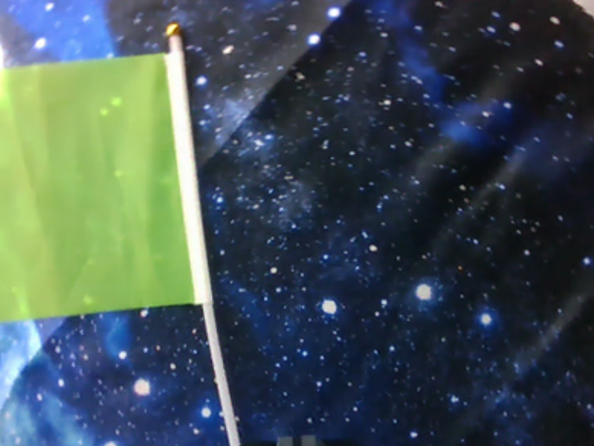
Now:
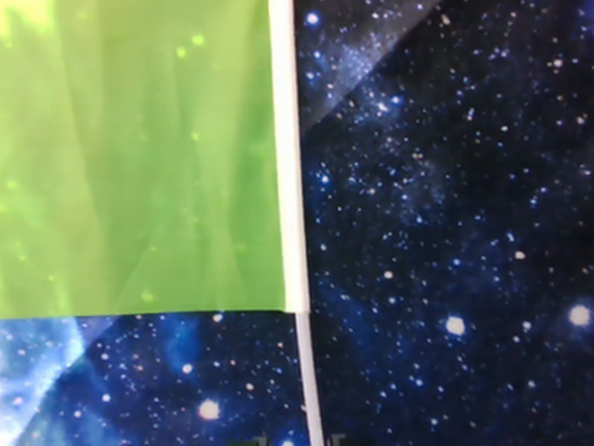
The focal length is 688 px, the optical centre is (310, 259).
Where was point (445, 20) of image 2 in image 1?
[299, 76]
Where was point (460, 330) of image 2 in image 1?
[333, 310]
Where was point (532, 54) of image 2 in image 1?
[367, 97]
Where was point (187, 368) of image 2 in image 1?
[122, 355]
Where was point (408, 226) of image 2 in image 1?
[286, 232]
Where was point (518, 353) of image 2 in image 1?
[379, 325]
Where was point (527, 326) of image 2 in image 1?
[384, 302]
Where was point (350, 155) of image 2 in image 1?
[237, 180]
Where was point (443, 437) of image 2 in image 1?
[327, 395]
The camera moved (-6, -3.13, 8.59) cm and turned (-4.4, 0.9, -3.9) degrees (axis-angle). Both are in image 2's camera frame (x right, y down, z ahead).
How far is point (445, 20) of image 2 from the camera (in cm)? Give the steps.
In image 1: (299, 76)
Lens distortion: small
With the camera's turn undone = (299, 76) rotated by (4.4, -0.9, 3.9) degrees = (302, 17)
Shift in x = 302 - 445 = -143 px
Pixels from centre = 302 - 310 = -8 px
Depth = (focal length * move right - pixels from centre * move ahead) / shift = (688 * (-6) - (-8) * 8.59) / (-143) = (-4128 - (-68.72)) / (-143) = -4059.28 / (-143) = 28.4 cm
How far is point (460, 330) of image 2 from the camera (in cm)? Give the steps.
In image 1: (333, 310)
Lens distortion: small
With the camera's turn undone = (333, 310) rotated by (4.4, -0.9, 3.9) degrees = (320, 258)
Shift in x = 320 - 460 = -140 px
Pixels from centre = 320 - 310 = 10 px
Depth = (focal length * move right - pixels from centre * move ahead) / shift = (688 * (-6) - 10 * 8.59) / (-140) = (-4128 - 85.9) / (-140) = -4213.9 / (-140) = 30.1 cm
